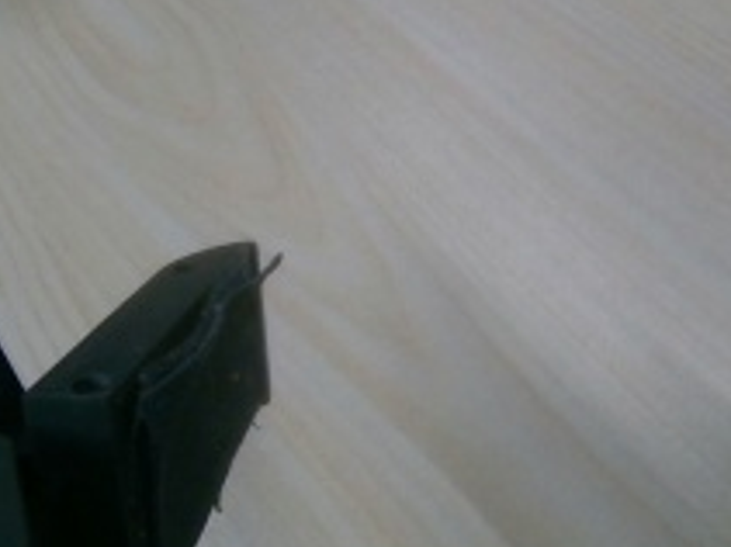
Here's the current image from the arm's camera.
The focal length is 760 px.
Q: The spot at pixel (601, 337) — depth in inches? Round it. Leave out the unit.
A: 5
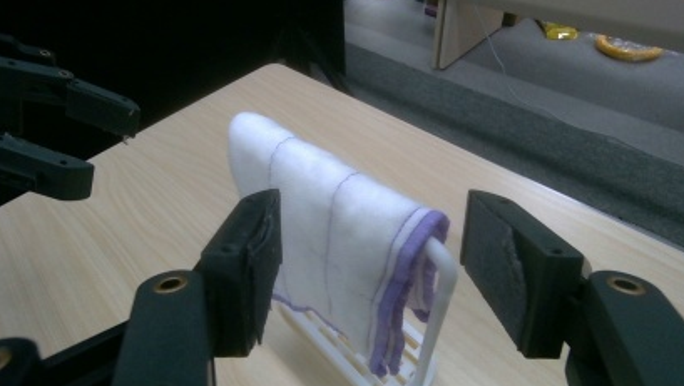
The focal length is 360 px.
Q: The spot at pixel (27, 66) — depth in inches? Round it. Leave out the unit.
A: 8
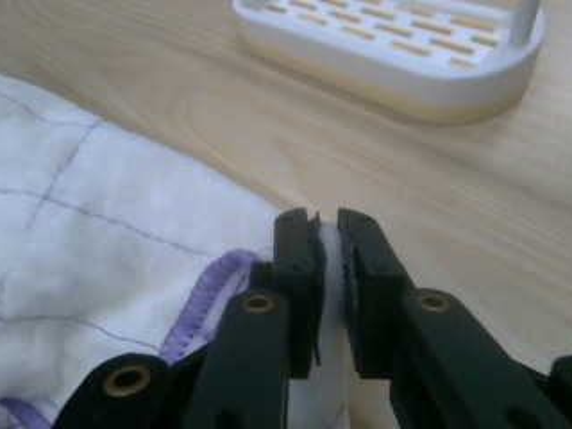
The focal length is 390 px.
Q: The spot at pixel (227, 104) — depth in inches? Round it. Leave out the unit.
A: 8
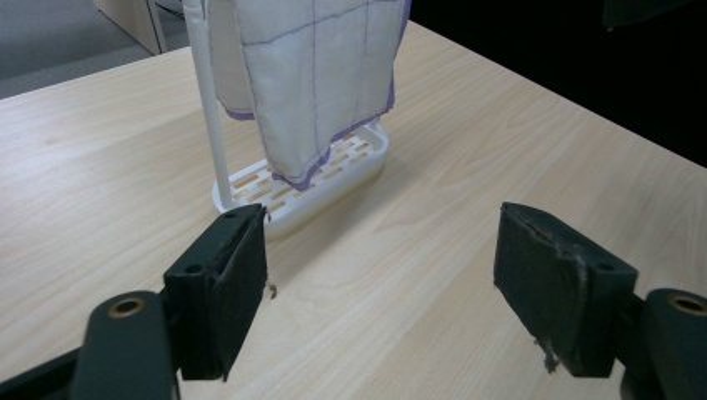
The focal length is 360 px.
Q: The spot at pixel (24, 90) — depth in inches? Round it. Leave out the unit.
A: 50
